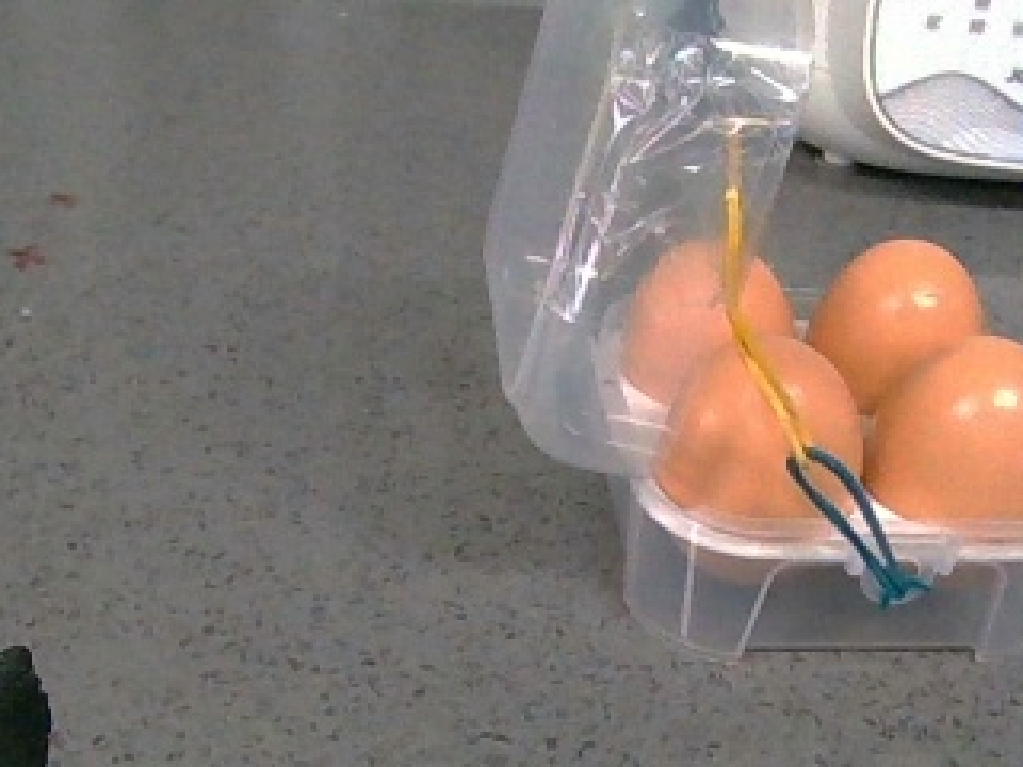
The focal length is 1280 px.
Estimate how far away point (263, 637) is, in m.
0.27
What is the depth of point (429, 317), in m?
0.39
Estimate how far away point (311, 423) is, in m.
0.34
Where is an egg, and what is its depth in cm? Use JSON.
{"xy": [976, 439], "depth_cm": 24.7}
